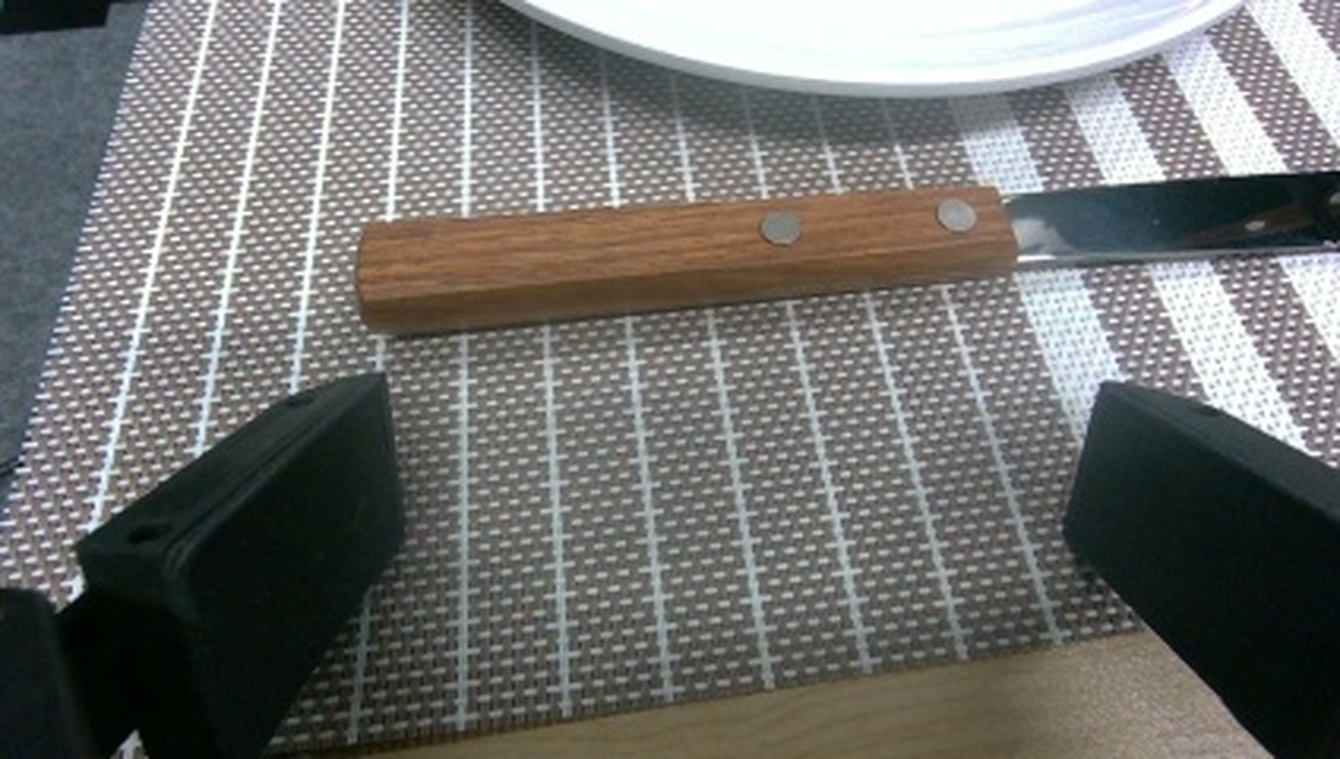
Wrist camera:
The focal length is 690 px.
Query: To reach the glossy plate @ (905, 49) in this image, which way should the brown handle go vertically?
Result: up
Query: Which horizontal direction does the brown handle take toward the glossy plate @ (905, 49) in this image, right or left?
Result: right
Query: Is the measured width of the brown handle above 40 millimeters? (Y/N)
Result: N
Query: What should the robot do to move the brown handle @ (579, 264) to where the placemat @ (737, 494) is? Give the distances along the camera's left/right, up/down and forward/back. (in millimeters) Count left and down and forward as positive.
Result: (-23, 33, -2)
